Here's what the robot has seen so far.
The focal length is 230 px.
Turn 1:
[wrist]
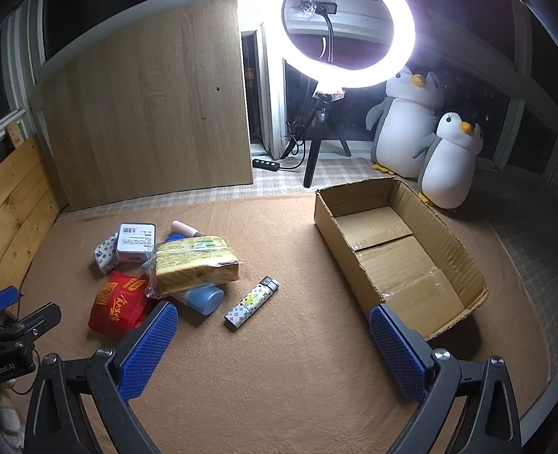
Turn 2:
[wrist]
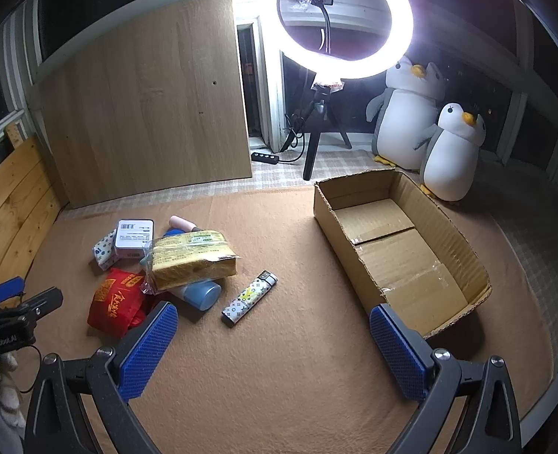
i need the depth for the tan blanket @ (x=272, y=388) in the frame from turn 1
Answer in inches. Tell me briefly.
8.2 inches or so.
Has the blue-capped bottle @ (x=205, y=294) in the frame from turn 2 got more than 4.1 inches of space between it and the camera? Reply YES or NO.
YES.
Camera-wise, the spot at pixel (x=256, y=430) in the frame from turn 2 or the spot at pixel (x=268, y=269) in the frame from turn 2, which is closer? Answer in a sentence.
It's the spot at pixel (x=256, y=430) in the frame from turn 2.
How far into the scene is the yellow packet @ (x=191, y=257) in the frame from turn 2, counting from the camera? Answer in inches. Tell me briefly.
Close to 10.3 inches.
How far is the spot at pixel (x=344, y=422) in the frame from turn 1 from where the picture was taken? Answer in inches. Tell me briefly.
About 6.8 inches from the camera.
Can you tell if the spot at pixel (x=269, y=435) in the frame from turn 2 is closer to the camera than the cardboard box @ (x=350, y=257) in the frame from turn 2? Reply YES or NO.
YES.
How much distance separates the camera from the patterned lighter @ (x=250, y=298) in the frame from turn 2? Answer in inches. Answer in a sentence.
The camera is 10.8 inches from the patterned lighter @ (x=250, y=298) in the frame from turn 2.
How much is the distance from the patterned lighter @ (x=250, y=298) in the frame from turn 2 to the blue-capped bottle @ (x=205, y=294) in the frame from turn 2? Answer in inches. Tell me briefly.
Around 2.2 inches.
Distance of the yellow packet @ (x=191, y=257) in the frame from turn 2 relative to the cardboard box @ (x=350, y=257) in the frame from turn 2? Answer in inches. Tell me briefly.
About 7.5 inches.
